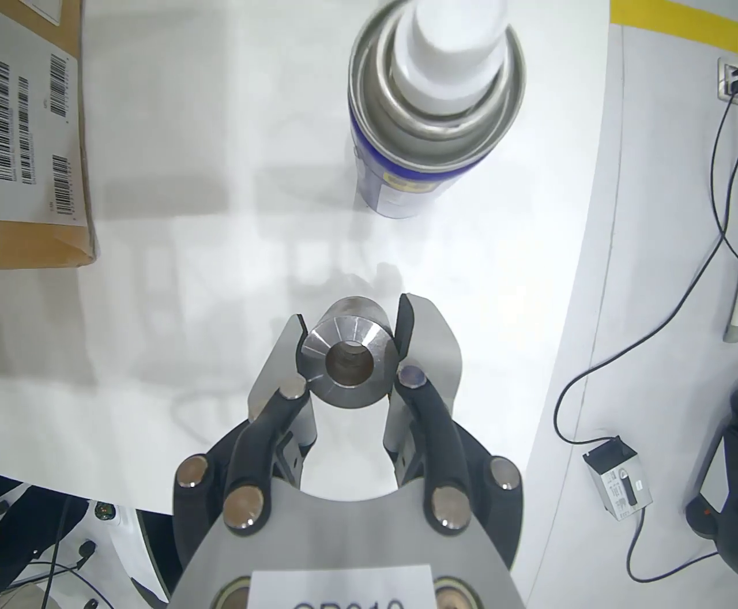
Which would the camera see as farther away: the glossy table at pixel (190,243) or the spray can at pixel (432,110)?
a. the spray can
b. the glossy table
b
How far does the spray can at pixel (432,110) sit from the glossy table at pixel (190,243)?
a. 162 mm
b. 681 mm
c. 332 mm
d. 79 mm
a
So how far away from us is the short metal cylinder at pixel (349,363) in this picture?
a. 99 mm
b. 269 mm
c. 163 mm
a
When you look at this picture and think about how far things are from the camera, which would you say is nearer, the spot at (218,425) or the spot at (603,217)?
a. the spot at (603,217)
b. the spot at (218,425)
b
Of the spot at (142,271) and the spot at (584,404), is the latter farther from the camera?
a. Yes
b. No
a
